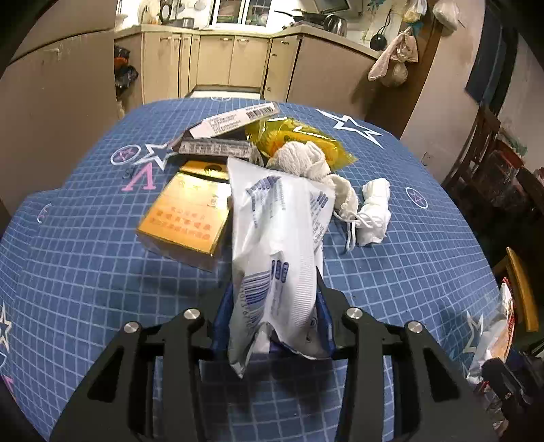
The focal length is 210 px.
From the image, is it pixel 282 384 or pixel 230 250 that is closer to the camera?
pixel 282 384

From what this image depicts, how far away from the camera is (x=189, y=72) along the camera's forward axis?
5.201 ft

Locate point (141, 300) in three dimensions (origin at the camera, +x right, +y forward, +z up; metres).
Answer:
(-0.083, 0.106, -0.048)

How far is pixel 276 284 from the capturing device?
3.68 inches

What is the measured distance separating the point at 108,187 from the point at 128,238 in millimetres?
78

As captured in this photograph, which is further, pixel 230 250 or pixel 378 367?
pixel 230 250

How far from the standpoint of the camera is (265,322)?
9.8 centimetres

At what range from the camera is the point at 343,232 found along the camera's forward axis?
176 millimetres

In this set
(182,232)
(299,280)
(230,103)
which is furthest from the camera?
(230,103)

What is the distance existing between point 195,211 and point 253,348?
9.0cm

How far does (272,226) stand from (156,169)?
0.521 ft

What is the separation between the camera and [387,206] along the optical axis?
6.86 inches

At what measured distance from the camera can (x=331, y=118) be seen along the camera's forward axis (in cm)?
38.3

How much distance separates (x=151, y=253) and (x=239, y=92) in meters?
2.559

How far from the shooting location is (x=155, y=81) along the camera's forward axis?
924 mm

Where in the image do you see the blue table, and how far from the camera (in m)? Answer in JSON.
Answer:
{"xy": [101, 272], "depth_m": 0.109}

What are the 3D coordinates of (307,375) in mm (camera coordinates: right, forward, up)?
(19, 97, -88)

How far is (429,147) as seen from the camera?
0.957 m
